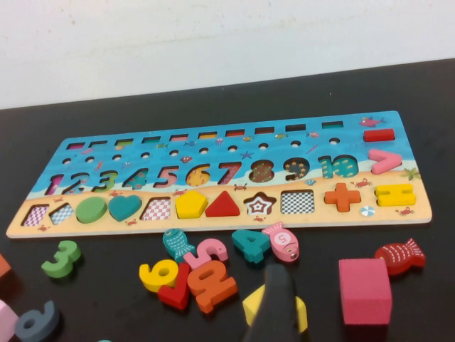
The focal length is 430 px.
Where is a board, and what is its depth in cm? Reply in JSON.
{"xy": [419, 207], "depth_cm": 36.0}
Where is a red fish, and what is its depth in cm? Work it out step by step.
Position in the image: (399, 256)
Endpoints: (396, 243), (404, 271)
Span in pixels = sqrt((404 - 396)^2 + (271 - 243)^2) = 29 px
True span ≈ 2.1 cm
Depth = focal length * true span / span in pixels = 430 * 2.1 / 29 = 31.1 cm
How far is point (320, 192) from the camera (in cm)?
38.6
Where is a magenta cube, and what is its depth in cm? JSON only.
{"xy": [365, 291], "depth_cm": 28.1}
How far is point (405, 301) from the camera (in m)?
0.31
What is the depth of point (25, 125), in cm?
58.1
